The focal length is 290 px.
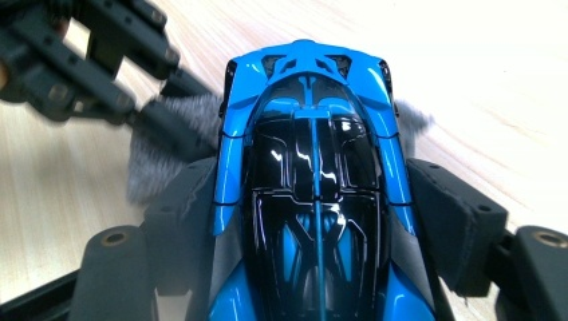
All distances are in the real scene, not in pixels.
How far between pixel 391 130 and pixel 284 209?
1.59 inches

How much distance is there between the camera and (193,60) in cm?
26.5

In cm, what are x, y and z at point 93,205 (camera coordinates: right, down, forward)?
(-12.3, 2.9, 18.6)

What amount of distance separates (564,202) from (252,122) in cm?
18.7

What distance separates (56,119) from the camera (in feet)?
0.382

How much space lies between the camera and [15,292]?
0.159 metres

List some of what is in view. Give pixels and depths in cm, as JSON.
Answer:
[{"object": "blue toy car", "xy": [312, 166], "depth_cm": 7.7}]

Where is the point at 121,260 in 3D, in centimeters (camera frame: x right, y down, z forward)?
(-3.0, 1.8, 5.3)

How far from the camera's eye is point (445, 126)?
20.0cm

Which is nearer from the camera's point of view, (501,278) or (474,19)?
(501,278)

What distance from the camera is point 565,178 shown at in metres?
0.171

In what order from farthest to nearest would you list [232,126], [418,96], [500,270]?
[418,96] > [232,126] > [500,270]

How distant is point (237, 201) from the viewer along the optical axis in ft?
0.257

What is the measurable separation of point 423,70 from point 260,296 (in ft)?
0.748

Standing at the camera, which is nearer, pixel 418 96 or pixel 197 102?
pixel 197 102

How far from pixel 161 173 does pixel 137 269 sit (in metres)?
0.099

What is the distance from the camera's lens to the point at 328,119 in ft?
0.280

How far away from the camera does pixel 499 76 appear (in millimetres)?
222
